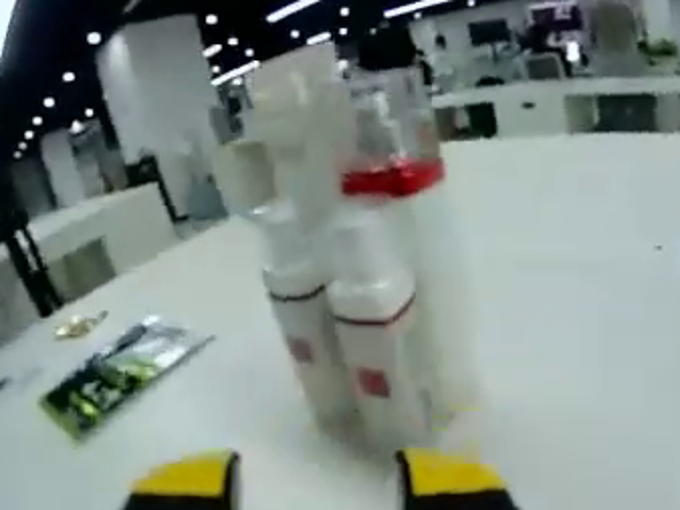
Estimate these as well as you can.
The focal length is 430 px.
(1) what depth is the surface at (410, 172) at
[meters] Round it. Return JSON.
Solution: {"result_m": 0.16}
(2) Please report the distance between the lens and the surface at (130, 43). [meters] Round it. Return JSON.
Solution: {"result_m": 4.03}
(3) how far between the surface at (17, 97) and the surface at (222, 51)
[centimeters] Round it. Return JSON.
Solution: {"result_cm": 303}
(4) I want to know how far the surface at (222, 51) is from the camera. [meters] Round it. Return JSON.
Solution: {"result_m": 5.19}
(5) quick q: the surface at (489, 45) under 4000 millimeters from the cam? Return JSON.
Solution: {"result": false}
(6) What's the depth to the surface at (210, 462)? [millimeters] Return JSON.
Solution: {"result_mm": 93}
